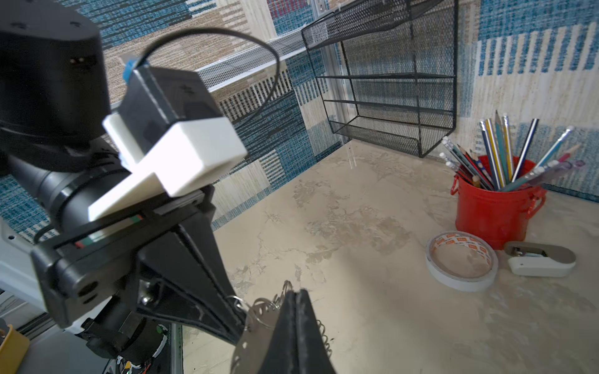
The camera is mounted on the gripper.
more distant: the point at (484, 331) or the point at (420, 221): the point at (420, 221)
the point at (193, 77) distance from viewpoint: 9.9cm
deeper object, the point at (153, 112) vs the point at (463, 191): the point at (463, 191)
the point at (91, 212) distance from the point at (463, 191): 44.4cm
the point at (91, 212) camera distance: 11.5cm
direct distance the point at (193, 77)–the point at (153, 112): 2.7cm
